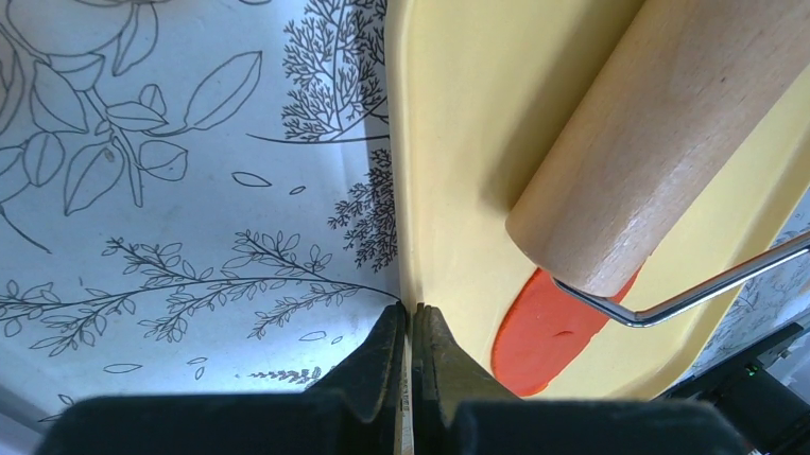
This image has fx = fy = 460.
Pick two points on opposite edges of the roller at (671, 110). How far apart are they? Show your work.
Real size ~ 3.9 cm
Edges: (609, 59), (728, 158)
Size in the image = sqrt((728 - 609)**2 + (158 - 59)**2) = 155 px
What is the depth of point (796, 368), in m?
0.651
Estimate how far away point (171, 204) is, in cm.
9.9
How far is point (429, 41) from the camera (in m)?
0.103
